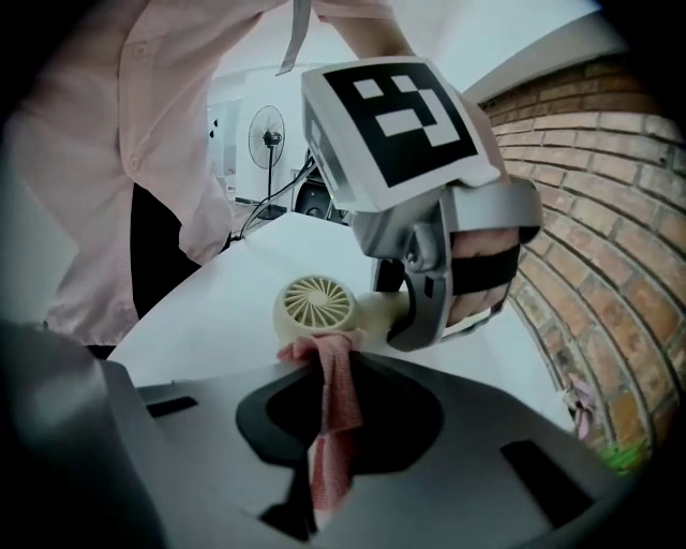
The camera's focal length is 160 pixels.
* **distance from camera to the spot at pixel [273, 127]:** 1.431 metres.
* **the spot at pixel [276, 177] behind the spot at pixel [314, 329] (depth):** 1.649 metres.
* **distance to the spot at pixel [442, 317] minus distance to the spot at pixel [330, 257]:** -0.178 metres.
